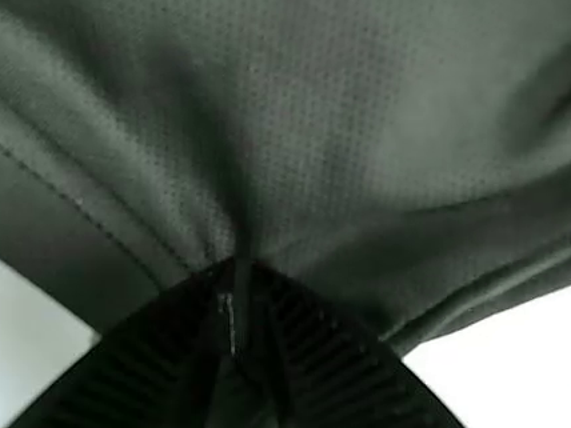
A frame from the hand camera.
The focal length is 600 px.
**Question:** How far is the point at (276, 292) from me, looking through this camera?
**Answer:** around 4.7 inches

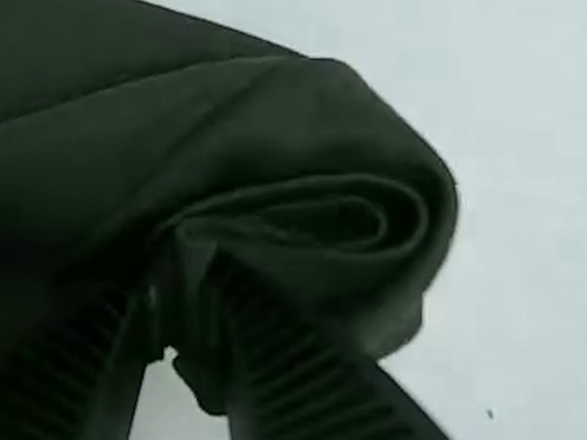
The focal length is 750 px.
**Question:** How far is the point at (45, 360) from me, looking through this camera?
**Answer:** around 3.9 inches

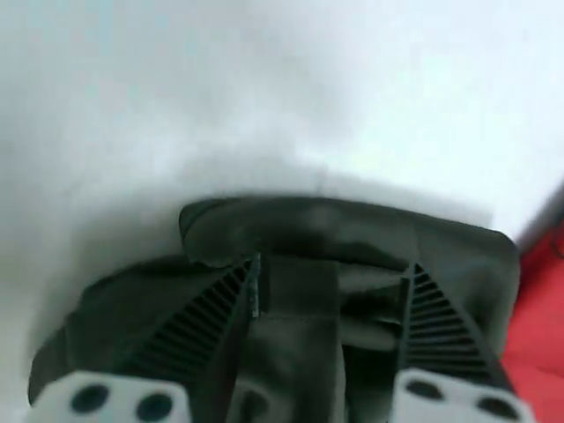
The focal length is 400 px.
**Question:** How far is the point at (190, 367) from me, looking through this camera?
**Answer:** around 3.4 inches

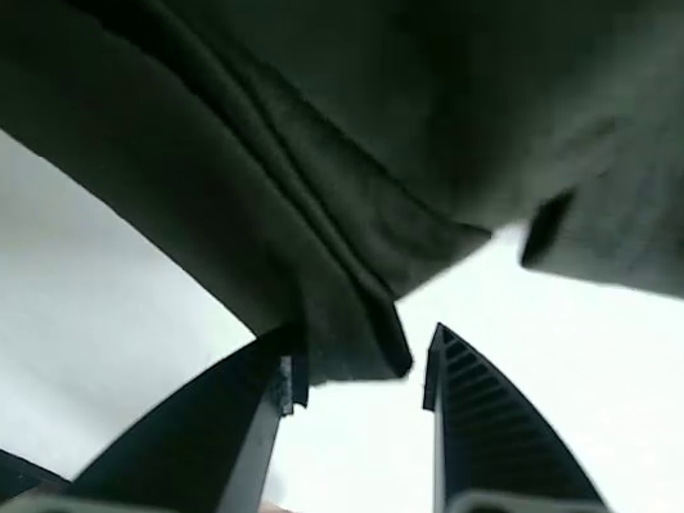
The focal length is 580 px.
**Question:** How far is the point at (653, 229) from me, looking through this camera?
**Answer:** around 4.3 inches

